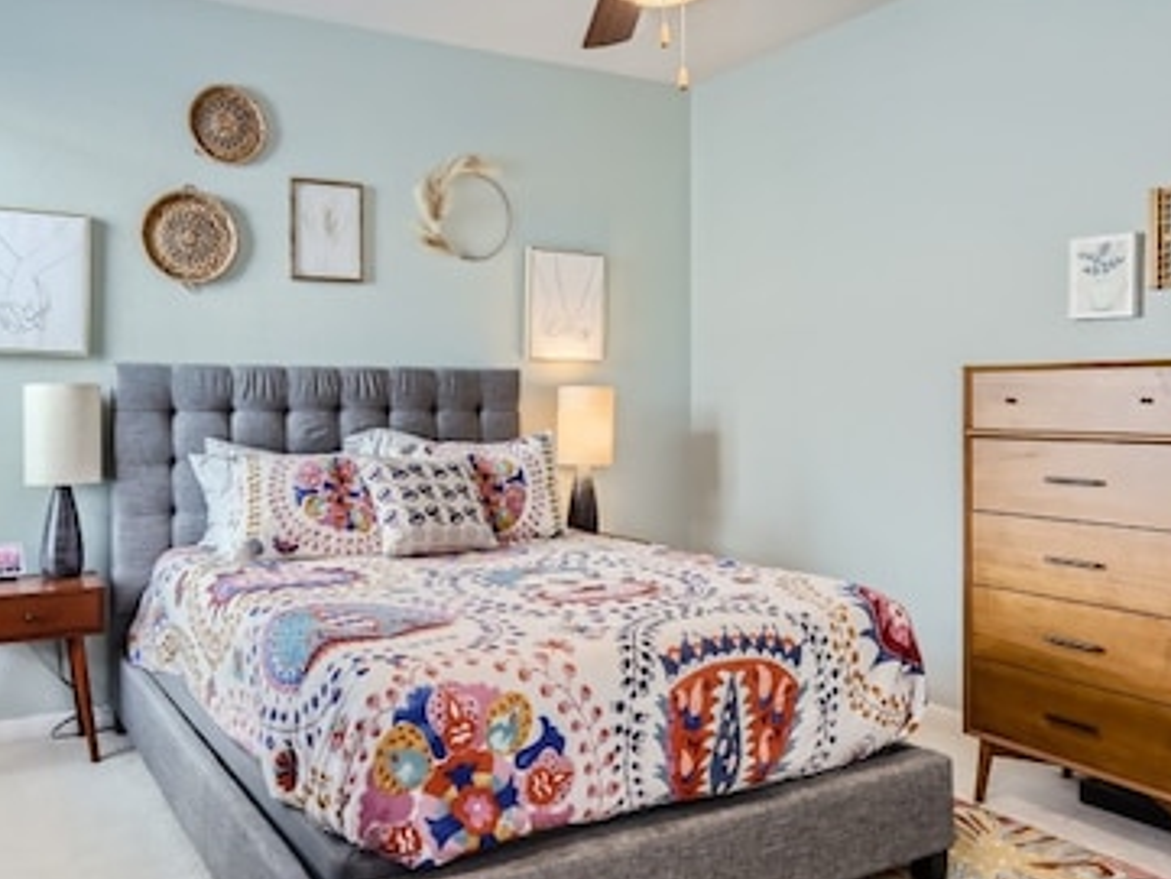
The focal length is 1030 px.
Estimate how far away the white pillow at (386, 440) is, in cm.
397.9
